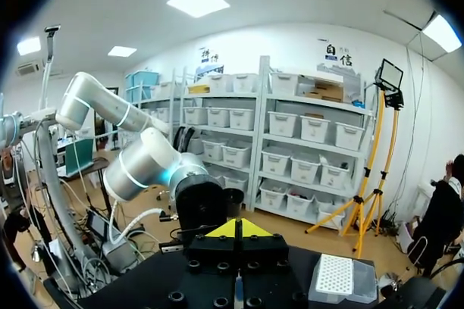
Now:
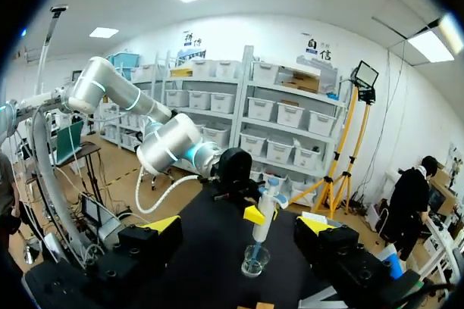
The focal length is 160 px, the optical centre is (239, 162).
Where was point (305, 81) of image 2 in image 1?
[328, 90]
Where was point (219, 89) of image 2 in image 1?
[238, 105]
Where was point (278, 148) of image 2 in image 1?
[303, 166]
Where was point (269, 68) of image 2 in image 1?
[288, 78]
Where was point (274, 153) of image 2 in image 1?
[299, 172]
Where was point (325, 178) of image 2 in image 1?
[355, 198]
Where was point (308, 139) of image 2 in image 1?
[335, 155]
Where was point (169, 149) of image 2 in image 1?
[130, 173]
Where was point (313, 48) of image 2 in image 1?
[332, 54]
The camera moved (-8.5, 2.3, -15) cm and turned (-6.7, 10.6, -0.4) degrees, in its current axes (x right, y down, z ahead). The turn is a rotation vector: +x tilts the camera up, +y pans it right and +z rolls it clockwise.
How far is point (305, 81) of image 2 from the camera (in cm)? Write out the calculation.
Match in image 1: (328, 90)
Lens distortion: too large to triangulate
Depth by eye ≈ 158.8 cm
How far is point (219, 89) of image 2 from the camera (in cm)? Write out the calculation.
Match in image 1: (238, 105)
Lens distortion: too large to triangulate
Depth by eye ≈ 213.0 cm
